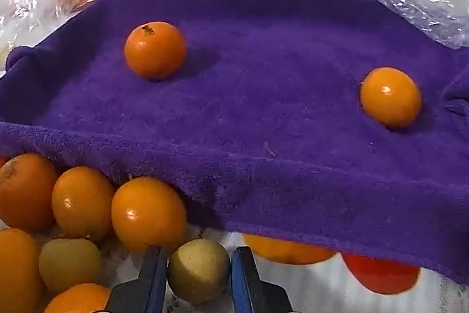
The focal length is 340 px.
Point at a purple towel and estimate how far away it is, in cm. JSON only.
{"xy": [266, 140], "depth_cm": 17.4}
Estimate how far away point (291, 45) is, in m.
0.237
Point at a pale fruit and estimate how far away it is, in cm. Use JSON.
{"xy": [199, 264], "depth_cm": 11.2}
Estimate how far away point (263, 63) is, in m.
0.225
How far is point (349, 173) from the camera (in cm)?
11.2
